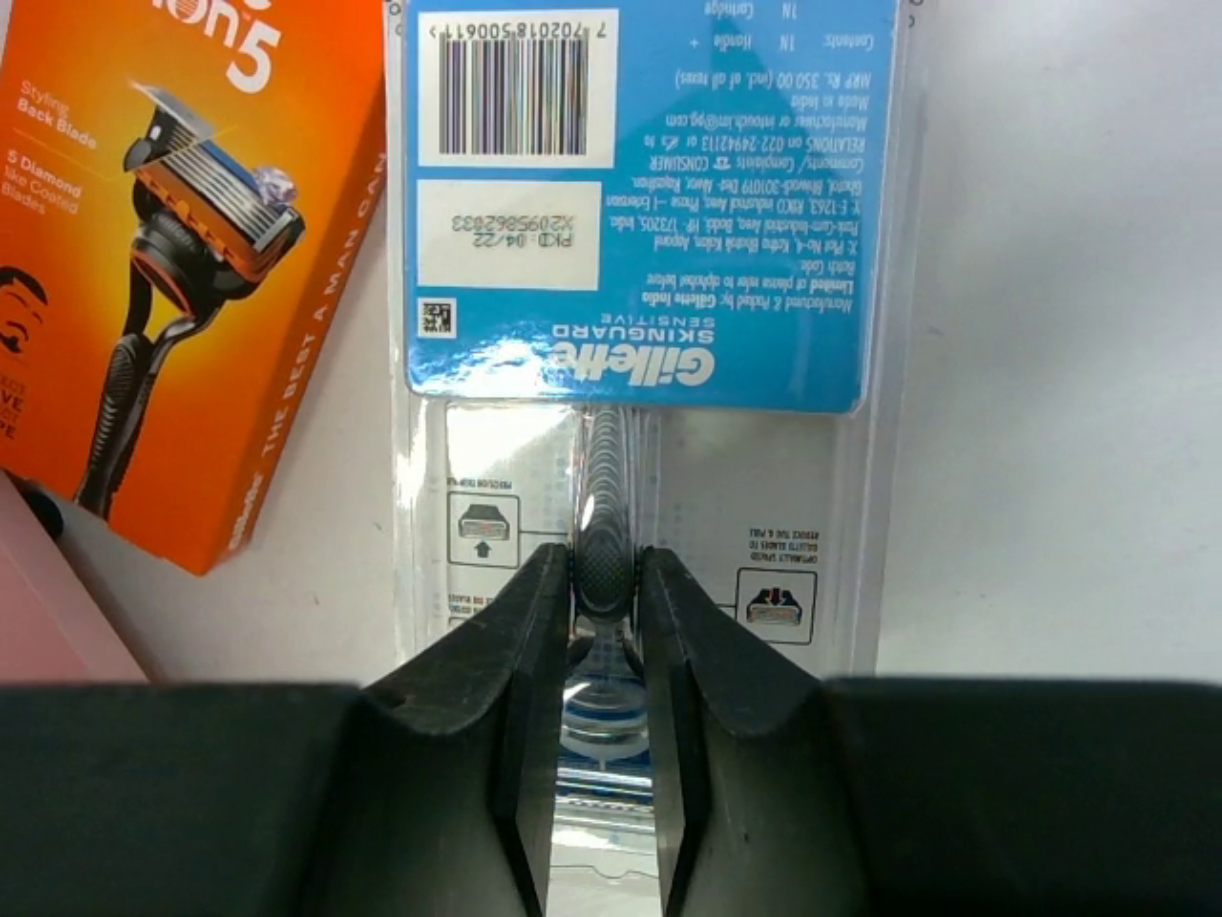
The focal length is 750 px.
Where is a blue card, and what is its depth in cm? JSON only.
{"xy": [650, 287], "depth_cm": 13.1}
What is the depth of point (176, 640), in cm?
27.1
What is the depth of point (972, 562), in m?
0.209
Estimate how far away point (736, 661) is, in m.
0.086
